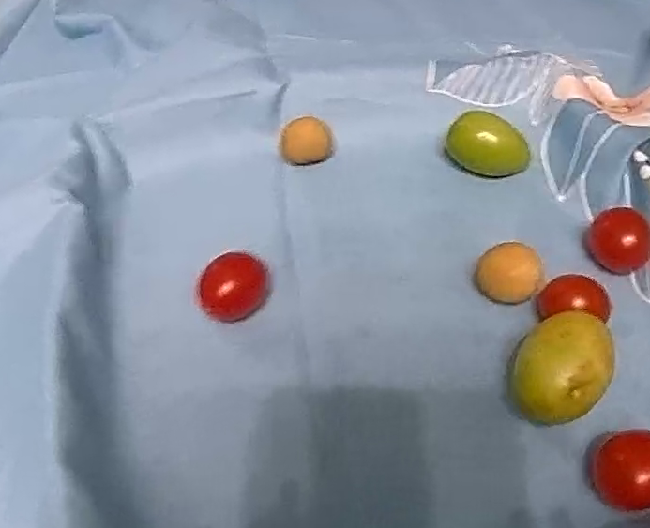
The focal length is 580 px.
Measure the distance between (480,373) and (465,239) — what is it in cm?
7.4

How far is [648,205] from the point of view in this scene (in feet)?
0.818

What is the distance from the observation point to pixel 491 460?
0.179 meters

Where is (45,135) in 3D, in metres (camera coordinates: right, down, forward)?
(-0.146, -0.072, 0.269)

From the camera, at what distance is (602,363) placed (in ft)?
0.578

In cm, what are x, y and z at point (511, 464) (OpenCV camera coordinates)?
(6.2, 6.7, 17.8)

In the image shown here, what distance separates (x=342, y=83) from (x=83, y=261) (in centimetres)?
16.7

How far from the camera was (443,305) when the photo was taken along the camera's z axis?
9.02 inches

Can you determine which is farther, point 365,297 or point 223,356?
point 365,297

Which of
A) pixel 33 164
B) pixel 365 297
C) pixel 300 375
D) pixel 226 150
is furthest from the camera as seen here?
pixel 226 150

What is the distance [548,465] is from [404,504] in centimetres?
5.2

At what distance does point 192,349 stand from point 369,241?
0.300 ft

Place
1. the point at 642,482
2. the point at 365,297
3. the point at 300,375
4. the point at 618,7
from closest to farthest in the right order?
the point at 642,482, the point at 300,375, the point at 365,297, the point at 618,7

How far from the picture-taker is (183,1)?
1.548 ft

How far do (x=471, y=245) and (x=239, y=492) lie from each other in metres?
0.149

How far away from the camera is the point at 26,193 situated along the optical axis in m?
0.237

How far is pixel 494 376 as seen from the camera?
204 millimetres

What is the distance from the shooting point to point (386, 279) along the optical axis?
240 mm

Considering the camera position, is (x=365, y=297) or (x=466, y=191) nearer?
(x=365, y=297)

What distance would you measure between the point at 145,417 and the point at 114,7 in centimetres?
39.8

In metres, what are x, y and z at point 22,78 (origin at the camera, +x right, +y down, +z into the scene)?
(-0.232, -0.150, 0.380)

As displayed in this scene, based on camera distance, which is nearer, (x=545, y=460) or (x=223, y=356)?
(x=545, y=460)

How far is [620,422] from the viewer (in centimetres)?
18.6
